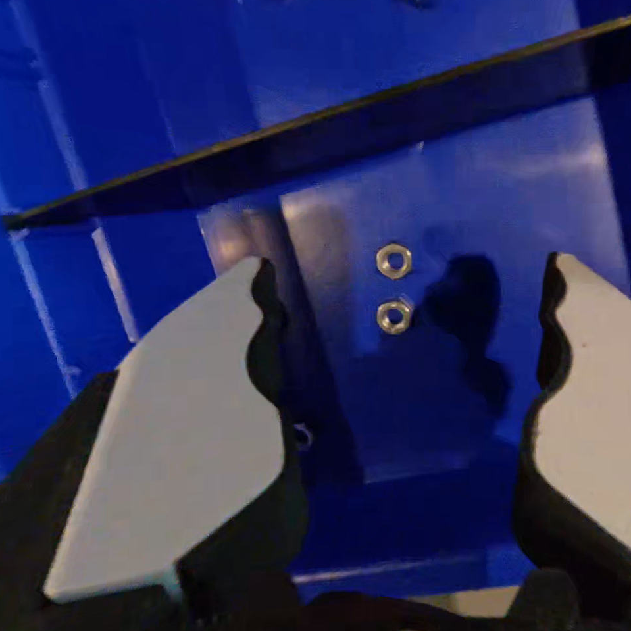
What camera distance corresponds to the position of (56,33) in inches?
7.32

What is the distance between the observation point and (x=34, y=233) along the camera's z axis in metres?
0.165

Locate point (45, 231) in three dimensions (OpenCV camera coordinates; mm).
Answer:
(-73, -24, 168)

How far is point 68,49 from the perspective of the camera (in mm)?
188

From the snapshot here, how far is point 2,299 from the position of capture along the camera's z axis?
0.156m

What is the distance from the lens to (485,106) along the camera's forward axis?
0.154m

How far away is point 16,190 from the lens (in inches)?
6.43

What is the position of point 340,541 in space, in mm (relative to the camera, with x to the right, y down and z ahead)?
(12, 83, 198)

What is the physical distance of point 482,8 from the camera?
171mm

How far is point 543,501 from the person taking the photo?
6.7 centimetres

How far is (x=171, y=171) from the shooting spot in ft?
0.464

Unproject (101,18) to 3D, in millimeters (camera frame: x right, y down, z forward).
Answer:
(-71, -105, 203)

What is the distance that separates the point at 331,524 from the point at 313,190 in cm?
12.9
